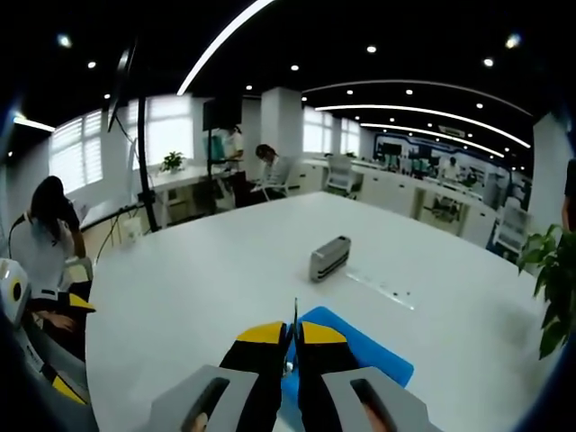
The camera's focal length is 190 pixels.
the point at (390, 243) depth (m) ... 0.54
relative depth the point at (255, 123) wrt the point at (173, 319) (m) ... 4.09
the point at (400, 169) distance to camera (m) ... 4.57
the point at (349, 135) depth from viewpoint (m) ... 5.58
